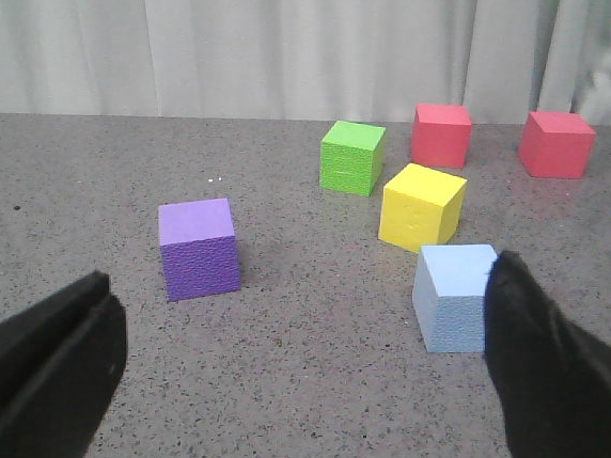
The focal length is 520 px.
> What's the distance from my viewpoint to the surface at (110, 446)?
34.4 centimeters
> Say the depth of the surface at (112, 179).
61.1 centimeters
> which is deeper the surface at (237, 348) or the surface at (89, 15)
the surface at (89, 15)
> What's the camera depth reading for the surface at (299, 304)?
44.7 centimeters
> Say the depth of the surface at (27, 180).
60.7 centimeters
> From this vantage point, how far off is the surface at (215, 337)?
41.7 centimeters
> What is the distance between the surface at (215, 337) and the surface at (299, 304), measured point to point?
7.5 centimeters
